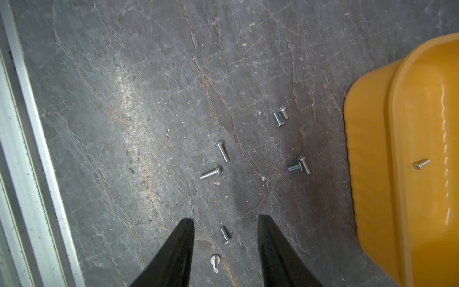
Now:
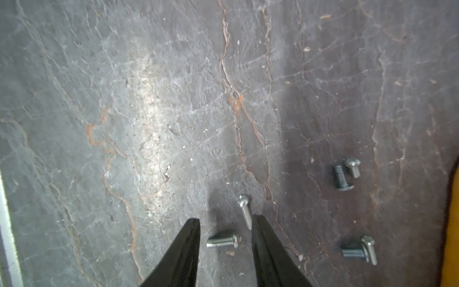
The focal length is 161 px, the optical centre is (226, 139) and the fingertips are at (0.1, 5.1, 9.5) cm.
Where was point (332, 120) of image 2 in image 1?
[267, 85]
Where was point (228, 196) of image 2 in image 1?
[210, 143]
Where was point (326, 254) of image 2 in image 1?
[279, 173]
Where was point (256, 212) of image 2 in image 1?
[230, 151]
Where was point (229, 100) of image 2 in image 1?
[202, 81]
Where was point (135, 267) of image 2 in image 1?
[152, 204]
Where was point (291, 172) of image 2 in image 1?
[247, 122]
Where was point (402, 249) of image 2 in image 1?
[325, 162]
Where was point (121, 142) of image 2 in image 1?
[134, 117]
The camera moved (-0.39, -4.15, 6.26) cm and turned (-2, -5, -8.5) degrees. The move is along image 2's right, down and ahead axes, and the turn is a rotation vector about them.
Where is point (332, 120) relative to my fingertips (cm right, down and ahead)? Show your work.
Match in image 1: (267, 85)
Lens distortion: small
With the camera's turn undone = (267, 85) rotated by (2, 5, 8.5) degrees = (291, 85)
Parallax in x = 291 − 332 = -41 px
Pixels from centre = 291 − 226 = 65 px
Depth = (focal length × move right − pixels from centre × move ahead) / parallax = (161 × (-0.39) − 65 × 6.26) / (-41) = (-62.79 − 406.9) / (-41) = -469.69 / (-41) = 11.5 cm
Right of the camera ≈ 7.6 cm
Down from the camera ≈ -1.2 cm
Offset = (right, down, depth) − fingertips = (7.6, -1.2, 11.5) − (0.1, 5.1, 9.5) = (7.5, -6.3, 2.0) cm
Is that point where the fingertips would close? no
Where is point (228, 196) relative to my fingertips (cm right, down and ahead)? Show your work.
Match in image 1: (210, 143)
Lens distortion: small
With the camera's turn undone = (210, 143) rotated by (2, 5, 8.5) degrees = (224, 136)
Parallax in y = 136 − 196 = -60 px
Pixels from centre = 136 − 139 = -3 px
Depth = (focal length × move down − pixels from centre × move ahead) / parallax = (161 × (-4.15) − (-3) × 6.26) / (-60) = (-668.15 − (-18.78)) / (-60) = -649.37 / (-60) = 10.8 cm
Right of the camera ≈ 0.2 cm
Down from the camera ≈ 3.6 cm
Offset = (right, down, depth) − fingertips = (0.2, 3.6, 10.8) − (0.1, 5.1, 9.5) = (0.1, -1.5, 1.3) cm
Is that point where the fingertips would close? no
